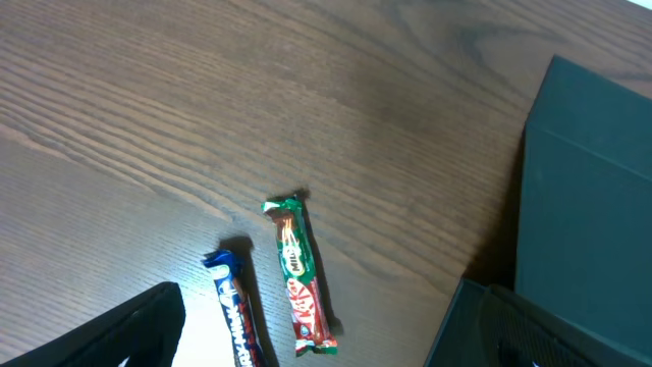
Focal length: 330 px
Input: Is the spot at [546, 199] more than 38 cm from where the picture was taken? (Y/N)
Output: N
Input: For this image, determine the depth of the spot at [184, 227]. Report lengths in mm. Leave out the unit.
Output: 306
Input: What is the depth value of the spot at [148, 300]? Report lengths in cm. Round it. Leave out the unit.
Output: 8
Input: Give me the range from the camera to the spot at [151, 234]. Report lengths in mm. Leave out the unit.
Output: 305
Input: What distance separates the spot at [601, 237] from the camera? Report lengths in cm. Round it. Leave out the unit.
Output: 28
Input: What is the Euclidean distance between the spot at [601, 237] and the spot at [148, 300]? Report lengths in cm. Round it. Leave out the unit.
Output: 34
